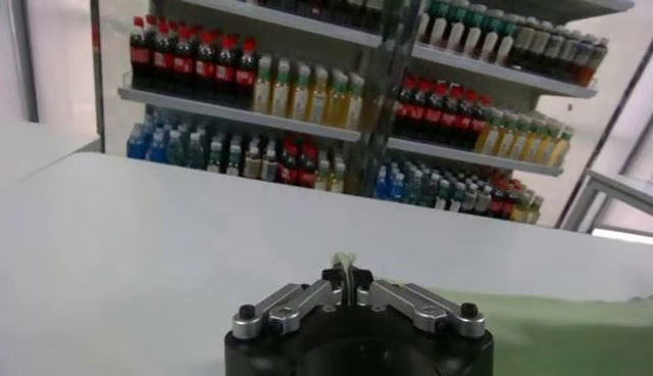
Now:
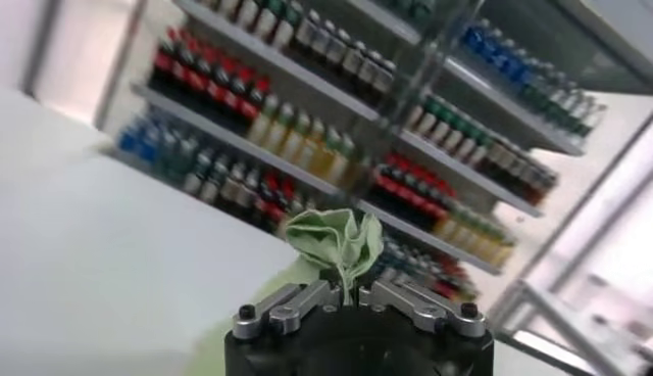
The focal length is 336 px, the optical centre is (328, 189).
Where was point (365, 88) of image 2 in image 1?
[359, 12]
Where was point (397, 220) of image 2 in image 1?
[433, 147]
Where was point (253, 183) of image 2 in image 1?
[272, 154]
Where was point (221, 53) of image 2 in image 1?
[198, 28]
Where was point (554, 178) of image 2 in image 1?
[602, 45]
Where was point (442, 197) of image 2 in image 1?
[476, 108]
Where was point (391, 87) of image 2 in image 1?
[386, 2]
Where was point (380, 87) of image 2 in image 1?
[374, 6]
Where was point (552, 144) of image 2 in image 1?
[590, 8]
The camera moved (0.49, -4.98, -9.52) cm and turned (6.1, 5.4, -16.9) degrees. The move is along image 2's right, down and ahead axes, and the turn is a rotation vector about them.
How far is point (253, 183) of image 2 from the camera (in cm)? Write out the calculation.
In image 1: (272, 154)
Lens distortion: small
Without the rotation = (272, 154) rotated by (-6.1, -5.4, 16.9) degrees = (247, 170)
Shift in y = 170 − 183 = -13 px
Pixels from centre = 170 − 189 = -19 px
Depth = (focal length × move down − pixels from centre × move ahead) / shift = (336 × (-4.98) − (-19) × (-9.52)) / (-13) = (-1673.28 − 180.88) / (-13) = -1854.16 / (-13) = 142.6 cm
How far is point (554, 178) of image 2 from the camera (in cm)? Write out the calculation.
In image 1: (602, 45)
Lens distortion: small
Without the rotation = (602, 45) rotated by (-6.1, -5.4, 16.9) degrees = (569, 166)
Shift in x = 569 − 554 = 15 px
Pixels from centre = 569 − 328 = 241 px
Depth = (focal length × move right − pixels from centre × move ahead) / shift = (336 × 0.49 − 241 × (-9.52)) / 15 = (164.64 − (-2294.32)) / 15 = 2458.96 / 15 = 163.9 cm
